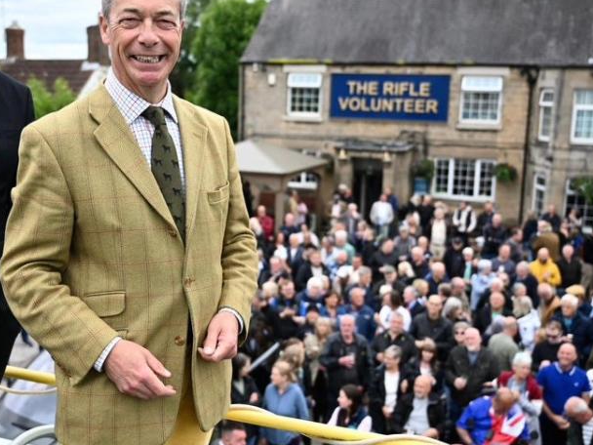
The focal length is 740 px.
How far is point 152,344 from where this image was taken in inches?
76.0

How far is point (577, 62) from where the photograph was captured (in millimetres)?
20854

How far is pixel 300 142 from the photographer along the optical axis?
78.2 ft

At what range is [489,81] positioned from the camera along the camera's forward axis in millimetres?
21972

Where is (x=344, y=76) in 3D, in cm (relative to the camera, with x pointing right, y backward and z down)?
(150, -2321, -458)

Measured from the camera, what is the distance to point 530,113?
71.1 ft

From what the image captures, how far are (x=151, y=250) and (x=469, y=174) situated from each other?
21.6 meters

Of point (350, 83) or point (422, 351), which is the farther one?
point (350, 83)

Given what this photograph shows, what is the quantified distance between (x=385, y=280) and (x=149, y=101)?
9943 millimetres

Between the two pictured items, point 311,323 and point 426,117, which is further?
point 426,117

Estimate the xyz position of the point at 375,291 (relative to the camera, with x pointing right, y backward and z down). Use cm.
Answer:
(122, -1168, 108)

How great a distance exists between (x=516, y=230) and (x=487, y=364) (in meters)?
6.64

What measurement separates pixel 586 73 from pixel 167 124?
2090 cm

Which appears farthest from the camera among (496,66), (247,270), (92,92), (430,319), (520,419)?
(496,66)

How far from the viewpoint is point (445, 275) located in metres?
12.1

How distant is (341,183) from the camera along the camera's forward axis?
2221cm

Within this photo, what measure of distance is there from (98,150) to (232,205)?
1.64 feet

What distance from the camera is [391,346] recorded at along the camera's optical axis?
26.4 feet

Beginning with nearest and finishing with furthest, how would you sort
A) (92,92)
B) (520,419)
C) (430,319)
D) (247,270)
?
(92,92) < (247,270) < (520,419) < (430,319)

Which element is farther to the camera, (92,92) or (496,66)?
(496,66)

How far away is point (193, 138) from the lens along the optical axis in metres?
2.08

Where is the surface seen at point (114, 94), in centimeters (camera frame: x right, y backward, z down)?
(-49, -194, -34)

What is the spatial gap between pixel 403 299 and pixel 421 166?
43.2 ft
